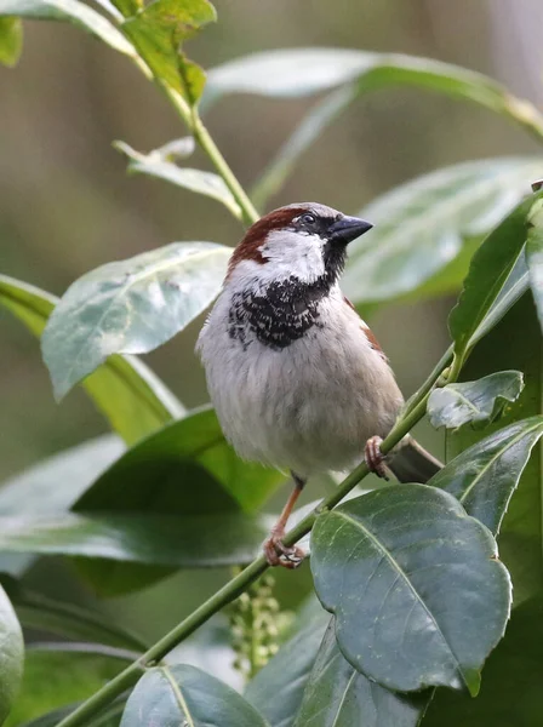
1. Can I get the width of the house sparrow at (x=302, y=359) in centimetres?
5.4
